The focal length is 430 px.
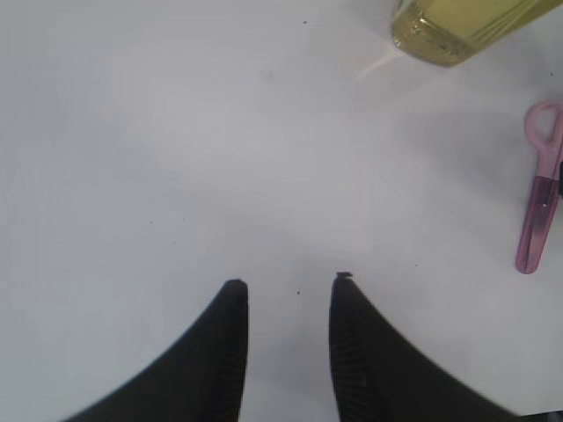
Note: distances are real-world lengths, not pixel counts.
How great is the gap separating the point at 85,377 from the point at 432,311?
0.246 meters

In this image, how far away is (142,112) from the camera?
29.9 centimetres

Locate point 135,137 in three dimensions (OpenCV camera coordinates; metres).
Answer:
(-0.100, -0.041, 0.299)

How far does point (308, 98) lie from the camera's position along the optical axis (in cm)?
30.2

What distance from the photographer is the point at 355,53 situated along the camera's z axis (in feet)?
0.992

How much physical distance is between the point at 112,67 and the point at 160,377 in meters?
0.271

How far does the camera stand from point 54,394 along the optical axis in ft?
0.990

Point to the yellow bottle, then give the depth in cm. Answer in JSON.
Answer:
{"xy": [456, 26], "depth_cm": 25.9}

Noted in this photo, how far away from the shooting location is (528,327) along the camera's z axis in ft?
1.022

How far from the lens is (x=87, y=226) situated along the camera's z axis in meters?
0.300

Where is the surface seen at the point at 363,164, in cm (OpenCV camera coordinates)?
(5.8, -2.2, 30.5)

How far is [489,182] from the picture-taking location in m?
0.308

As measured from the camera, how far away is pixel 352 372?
9.0cm

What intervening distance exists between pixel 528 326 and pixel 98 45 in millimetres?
358

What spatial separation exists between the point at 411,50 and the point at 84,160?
237mm
